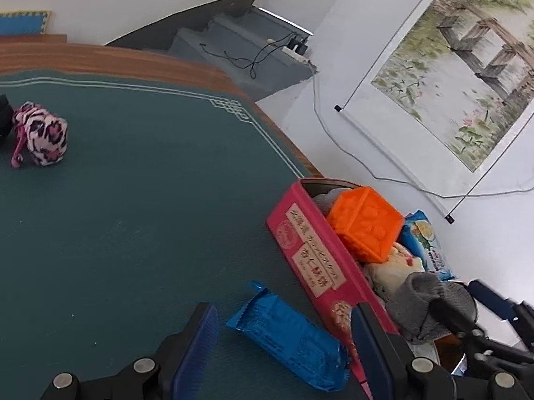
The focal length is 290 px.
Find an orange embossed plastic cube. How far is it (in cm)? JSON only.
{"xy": [363, 218], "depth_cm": 25.4}
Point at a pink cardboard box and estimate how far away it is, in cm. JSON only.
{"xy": [328, 271], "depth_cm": 25.7}
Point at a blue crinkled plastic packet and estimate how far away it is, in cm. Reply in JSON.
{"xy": [283, 332], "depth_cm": 20.3}
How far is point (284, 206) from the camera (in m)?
0.294
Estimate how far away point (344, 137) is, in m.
1.382
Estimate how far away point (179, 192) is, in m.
0.278
